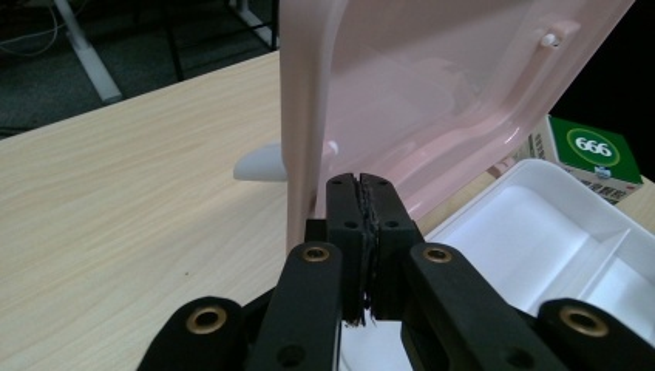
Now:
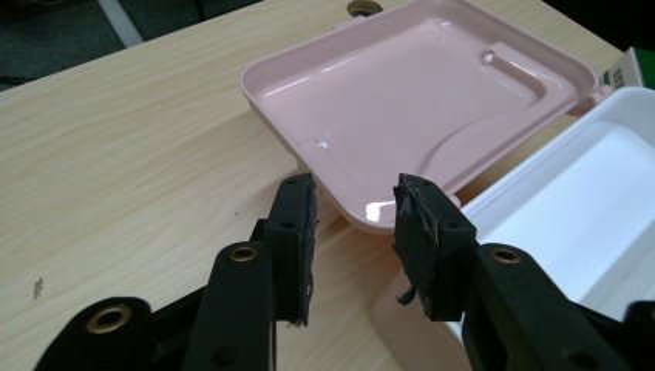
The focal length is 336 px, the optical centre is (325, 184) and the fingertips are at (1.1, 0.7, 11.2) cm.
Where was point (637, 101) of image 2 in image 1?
[538, 170]
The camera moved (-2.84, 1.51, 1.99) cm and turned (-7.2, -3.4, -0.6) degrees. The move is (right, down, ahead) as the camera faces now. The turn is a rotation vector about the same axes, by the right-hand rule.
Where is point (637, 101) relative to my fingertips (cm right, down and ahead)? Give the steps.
In image 1: (538, 170)
Lens distortion: small
With the camera's turn undone = (538, 170) rotated by (7.2, 3.4, 0.6) degrees = (571, 128)
Parallax in x = 571 − 637 = -66 px
Pixels from centre = 571 − 325 = 246 px
Depth = (focal length × move right − pixels from centre × move ahead) / parallax = (336 × (-2.84) − 246 × 1.99) / (-66) = (-954.24 − 489.54) / (-66) = -1443.78 / (-66) = 21.9 cm
Right of the camera ≈ 20.5 cm
Down from the camera ≈ -5.5 cm
Offset = (right, down, depth) − fingertips = (20.5, -5.5, 21.9) − (1.1, 0.7, 11.2) = (19.4, -6.2, 10.7) cm
If I closed now, would that point be between the fingertips? no
